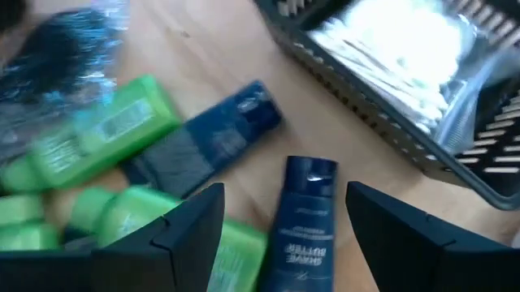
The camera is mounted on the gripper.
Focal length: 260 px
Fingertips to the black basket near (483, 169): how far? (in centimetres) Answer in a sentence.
The black basket near (483, 169) lies roughly 8.0 centimeters from the fingertips.
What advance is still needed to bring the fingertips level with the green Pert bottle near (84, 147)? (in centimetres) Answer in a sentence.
Projected onto the approach axis, the distance from the fingertips to the green Pert bottle near (84, 147) comes to 3.7 centimeters.
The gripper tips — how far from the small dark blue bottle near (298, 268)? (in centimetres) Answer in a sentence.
The distance separating the small dark blue bottle near (298, 268) from the fingertips is 4.2 centimeters.
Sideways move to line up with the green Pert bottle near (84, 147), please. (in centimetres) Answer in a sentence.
The horizontal offset in the image from the tool tip to the green Pert bottle near (84, 147) is 11.0 centimeters left.
